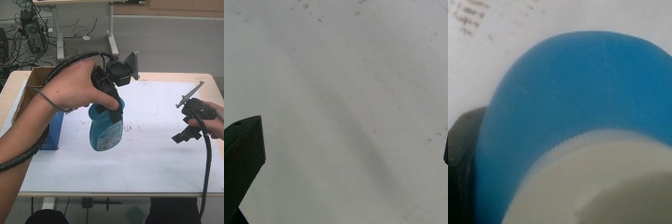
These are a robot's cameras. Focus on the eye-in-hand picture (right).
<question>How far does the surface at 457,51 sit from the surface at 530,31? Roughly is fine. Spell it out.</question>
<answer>Eighty-two millimetres</answer>
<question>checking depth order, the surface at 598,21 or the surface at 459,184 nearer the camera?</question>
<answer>The surface at 459,184</answer>
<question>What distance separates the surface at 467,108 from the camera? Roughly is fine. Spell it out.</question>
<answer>Three hundred fifty-five millimetres</answer>
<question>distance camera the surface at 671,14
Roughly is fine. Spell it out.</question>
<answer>Three hundred forty-seven millimetres</answer>
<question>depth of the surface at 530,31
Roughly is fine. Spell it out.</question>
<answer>Three hundred forty-seven millimetres</answer>
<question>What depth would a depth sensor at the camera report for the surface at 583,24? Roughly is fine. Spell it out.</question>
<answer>Three hundred forty-seven millimetres</answer>
